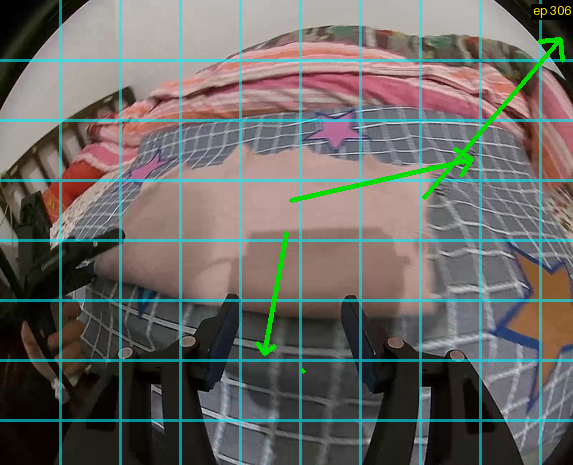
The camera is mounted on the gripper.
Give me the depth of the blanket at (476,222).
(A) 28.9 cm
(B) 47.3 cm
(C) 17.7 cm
(C) 17.7 cm
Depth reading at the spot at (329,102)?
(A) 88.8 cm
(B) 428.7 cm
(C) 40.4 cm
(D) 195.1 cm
(C) 40.4 cm
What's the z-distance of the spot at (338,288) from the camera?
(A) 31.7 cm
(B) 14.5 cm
(B) 14.5 cm
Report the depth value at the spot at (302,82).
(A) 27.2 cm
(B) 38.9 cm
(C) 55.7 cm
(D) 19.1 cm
(B) 38.9 cm
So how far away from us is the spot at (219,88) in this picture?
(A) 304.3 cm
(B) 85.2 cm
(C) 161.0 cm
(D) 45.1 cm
(D) 45.1 cm
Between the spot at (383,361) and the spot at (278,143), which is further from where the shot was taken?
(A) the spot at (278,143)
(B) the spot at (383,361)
(A) the spot at (278,143)
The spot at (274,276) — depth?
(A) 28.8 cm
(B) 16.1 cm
(B) 16.1 cm
